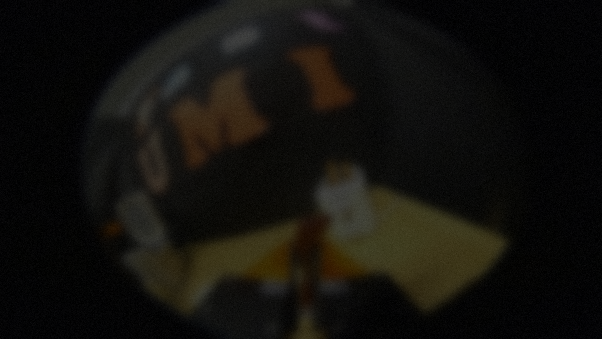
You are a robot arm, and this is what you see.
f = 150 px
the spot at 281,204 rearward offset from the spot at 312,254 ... 17 inches
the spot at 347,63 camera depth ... 15 inches
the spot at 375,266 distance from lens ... 9 inches
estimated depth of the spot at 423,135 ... 15 inches
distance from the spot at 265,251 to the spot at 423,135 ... 28 inches
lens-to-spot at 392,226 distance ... 12 inches
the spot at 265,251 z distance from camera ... 17 inches
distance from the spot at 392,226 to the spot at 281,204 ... 15 inches
